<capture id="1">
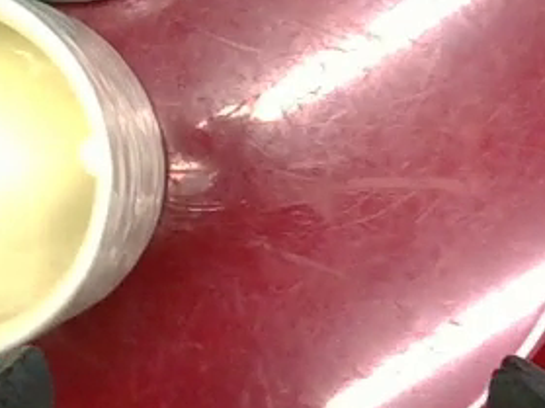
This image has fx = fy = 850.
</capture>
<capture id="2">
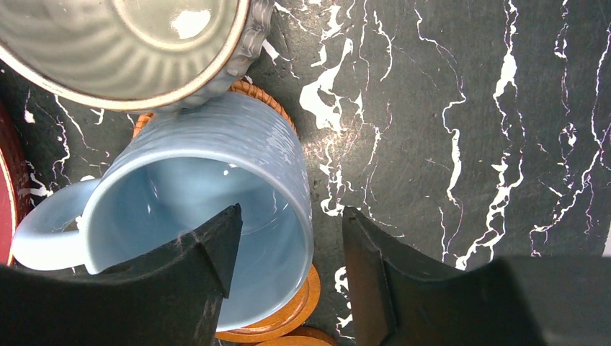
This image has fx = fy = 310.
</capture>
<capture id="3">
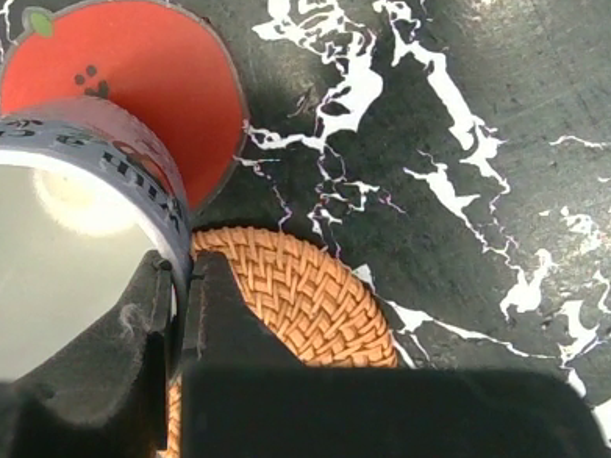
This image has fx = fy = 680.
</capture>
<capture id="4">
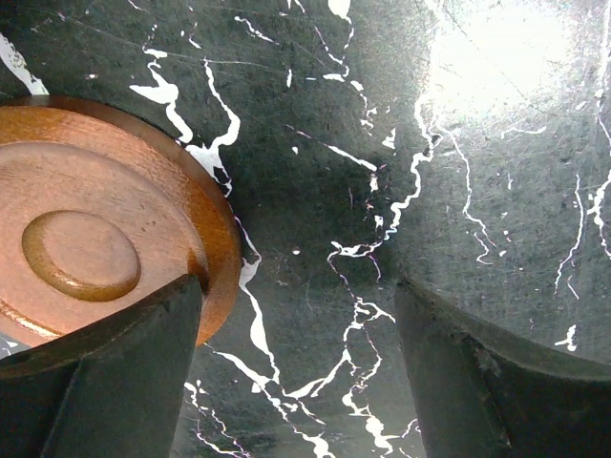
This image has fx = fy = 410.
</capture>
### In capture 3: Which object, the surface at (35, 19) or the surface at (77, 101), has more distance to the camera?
The surface at (35, 19).

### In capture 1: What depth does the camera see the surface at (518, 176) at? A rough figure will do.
0.28 m.

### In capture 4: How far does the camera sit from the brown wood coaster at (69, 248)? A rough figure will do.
0.15 m.

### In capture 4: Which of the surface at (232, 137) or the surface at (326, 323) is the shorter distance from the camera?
The surface at (232, 137).

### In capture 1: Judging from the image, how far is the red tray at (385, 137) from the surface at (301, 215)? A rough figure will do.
0.04 m.

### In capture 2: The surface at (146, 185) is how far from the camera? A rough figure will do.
0.17 m.

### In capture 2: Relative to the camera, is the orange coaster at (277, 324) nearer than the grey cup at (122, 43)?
No.

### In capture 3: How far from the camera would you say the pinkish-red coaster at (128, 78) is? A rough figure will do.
0.21 m.

